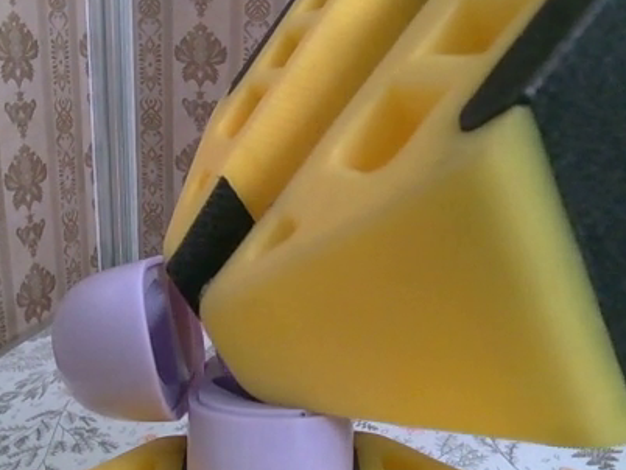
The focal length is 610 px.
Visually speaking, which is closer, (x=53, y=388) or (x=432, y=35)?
(x=432, y=35)

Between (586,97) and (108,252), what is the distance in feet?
2.656

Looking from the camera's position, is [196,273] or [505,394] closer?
[505,394]

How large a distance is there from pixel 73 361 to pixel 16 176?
63.1 cm

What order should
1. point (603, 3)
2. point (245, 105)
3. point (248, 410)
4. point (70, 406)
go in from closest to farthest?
point (603, 3) → point (248, 410) → point (245, 105) → point (70, 406)

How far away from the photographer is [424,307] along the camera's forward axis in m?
0.054

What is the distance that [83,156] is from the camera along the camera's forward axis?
0.736 m

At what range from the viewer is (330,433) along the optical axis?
0.068 m

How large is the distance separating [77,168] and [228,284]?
0.729 metres

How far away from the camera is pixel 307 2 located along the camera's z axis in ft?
0.331

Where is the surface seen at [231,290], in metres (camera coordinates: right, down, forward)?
(-0.008, 0.006, 0.061)

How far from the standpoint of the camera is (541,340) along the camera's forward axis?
52 millimetres

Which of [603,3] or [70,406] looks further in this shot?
[70,406]

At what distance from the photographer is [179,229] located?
0.086 meters

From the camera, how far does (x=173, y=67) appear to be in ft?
2.406

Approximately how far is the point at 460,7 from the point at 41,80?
0.681 metres

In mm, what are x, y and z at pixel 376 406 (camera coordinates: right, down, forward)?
(6, 18, 63)

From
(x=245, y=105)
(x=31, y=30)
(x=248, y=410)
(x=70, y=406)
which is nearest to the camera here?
(x=248, y=410)

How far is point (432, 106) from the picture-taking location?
0.055 meters

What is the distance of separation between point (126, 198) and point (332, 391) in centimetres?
76.6

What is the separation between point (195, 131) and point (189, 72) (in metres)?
0.071

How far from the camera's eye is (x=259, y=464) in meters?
0.065

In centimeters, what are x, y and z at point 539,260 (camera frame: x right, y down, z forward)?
(1.7, 0.2, 4.8)
